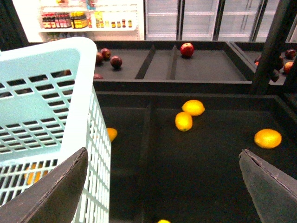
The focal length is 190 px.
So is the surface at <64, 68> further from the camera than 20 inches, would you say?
no
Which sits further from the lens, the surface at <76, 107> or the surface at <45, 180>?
The surface at <76, 107> is the more distant one.
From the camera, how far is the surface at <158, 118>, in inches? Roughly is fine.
Close to 31 inches.
